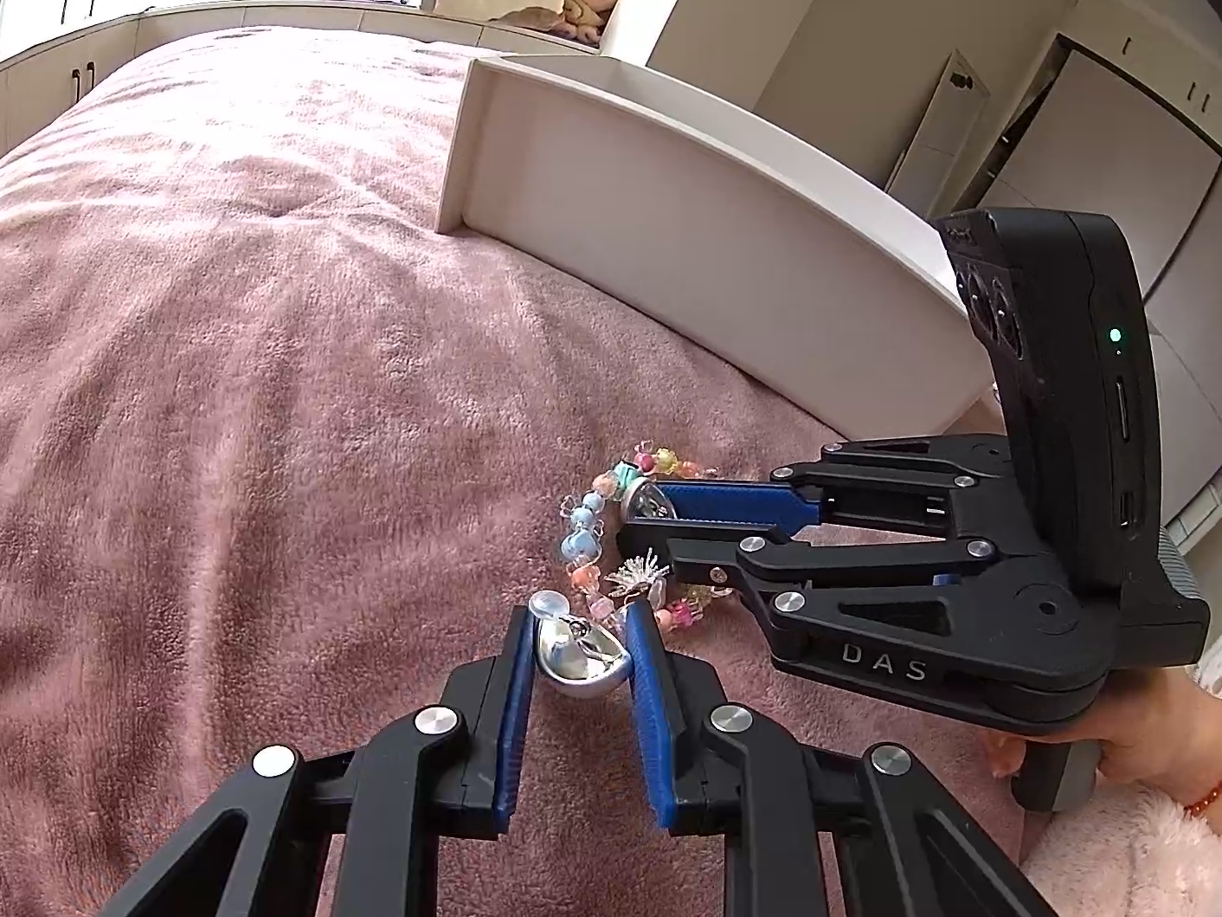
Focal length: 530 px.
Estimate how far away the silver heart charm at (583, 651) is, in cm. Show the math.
Physical size ≈ 1.8 cm
Opposite edges: (583, 618), (583, 697)
Size in pixels = 697 − 618 = 79 px
Depth = focal length × physical size / size in pixels = 530 × 1.8 / 79 = 12.1 cm
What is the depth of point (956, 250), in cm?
10.9
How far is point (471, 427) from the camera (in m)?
0.168
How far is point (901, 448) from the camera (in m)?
0.164
